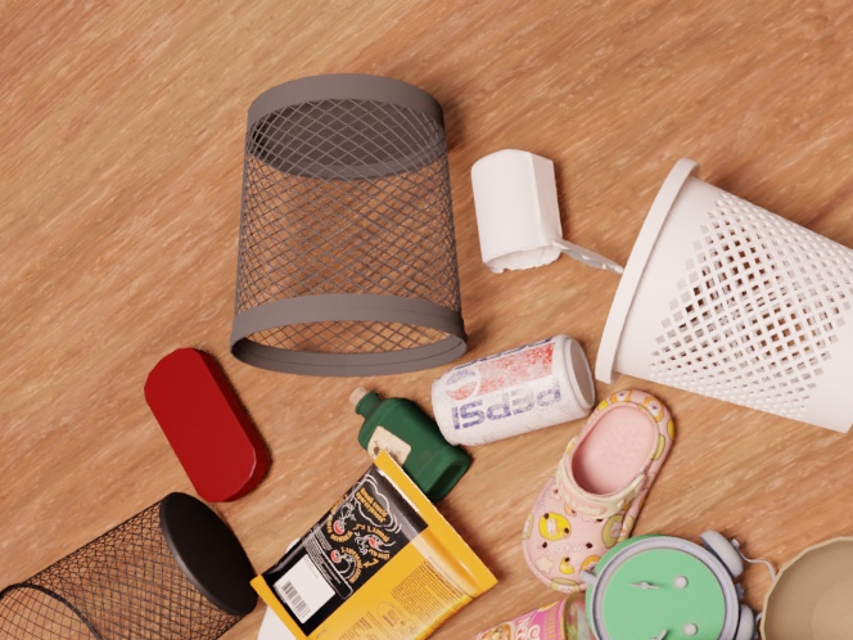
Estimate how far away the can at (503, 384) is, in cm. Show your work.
Edge pixels: (434, 417), (591, 370)
Actual size ≈ 15.1 cm
Apparent size = sqrt((591 - 434)^2 + (417 - 370)^2) = 164 px
Focal length ≈ 1180 px
Depth = focal length * actual size / apparent size = 1180 * 15.1 / 164 = 108.6 cm
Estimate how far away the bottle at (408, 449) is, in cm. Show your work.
Edge pixels: (351, 394), (457, 483)
Actual size ≈ 13.4 cm
Apparent size = sqrt((457 - 351)^2 + (483 - 394)^2) = 138 px
Depth = focal length * actual size / apparent size = 1180 * 13.4 / 138 = 114.6 cm
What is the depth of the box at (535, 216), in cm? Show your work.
Edge pixels: (485, 264), (620, 266)
Actual size ≈ 12.3 cm
Apparent size = sqrt((620 - 485)^2 + (266 - 264)^2) = 135 px
Depth = focal length * actual size / apparent size = 1180 * 12.3 / 135 = 107.5 cm
